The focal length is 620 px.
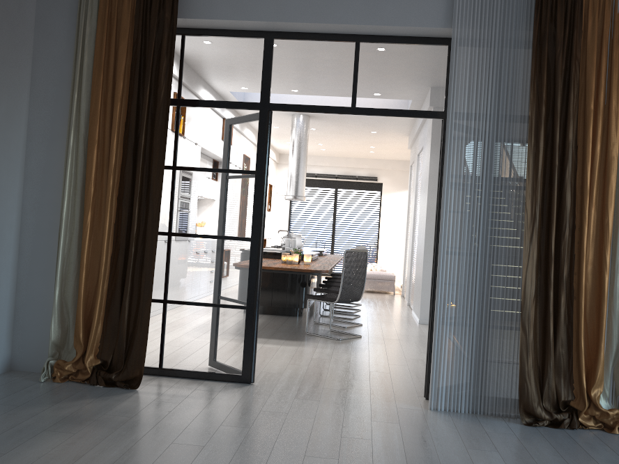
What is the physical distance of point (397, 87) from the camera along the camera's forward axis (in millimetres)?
4640

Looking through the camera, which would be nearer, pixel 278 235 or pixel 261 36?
pixel 261 36

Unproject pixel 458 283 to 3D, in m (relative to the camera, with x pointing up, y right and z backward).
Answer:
(-0.36, 1.04, -4.32)

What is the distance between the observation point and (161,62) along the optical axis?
4.44 m

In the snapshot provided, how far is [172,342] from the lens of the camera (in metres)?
4.78

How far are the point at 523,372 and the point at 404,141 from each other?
32.9ft

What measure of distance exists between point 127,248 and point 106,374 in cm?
91

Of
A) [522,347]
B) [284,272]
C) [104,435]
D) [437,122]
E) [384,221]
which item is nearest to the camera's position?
[104,435]

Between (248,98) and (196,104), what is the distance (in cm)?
41

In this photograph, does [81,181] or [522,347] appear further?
[81,181]

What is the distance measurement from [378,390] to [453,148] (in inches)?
75.7

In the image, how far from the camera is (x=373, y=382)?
5.02m

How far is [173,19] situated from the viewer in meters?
4.45

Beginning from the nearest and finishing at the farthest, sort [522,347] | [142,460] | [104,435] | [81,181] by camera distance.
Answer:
[142,460] → [104,435] → [522,347] → [81,181]

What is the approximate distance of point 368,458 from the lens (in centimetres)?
330

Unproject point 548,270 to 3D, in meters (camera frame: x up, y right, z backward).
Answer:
(-0.26, 1.61, -4.15)

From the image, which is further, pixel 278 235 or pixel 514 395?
pixel 278 235

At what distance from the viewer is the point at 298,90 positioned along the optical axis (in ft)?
15.4

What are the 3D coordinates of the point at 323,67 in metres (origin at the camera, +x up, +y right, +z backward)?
(1.25, 0.11, -4.69)

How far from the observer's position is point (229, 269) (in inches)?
187

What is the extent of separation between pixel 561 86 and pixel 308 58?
1830 mm

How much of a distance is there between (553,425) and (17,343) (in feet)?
12.7

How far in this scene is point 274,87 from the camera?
4.72 meters
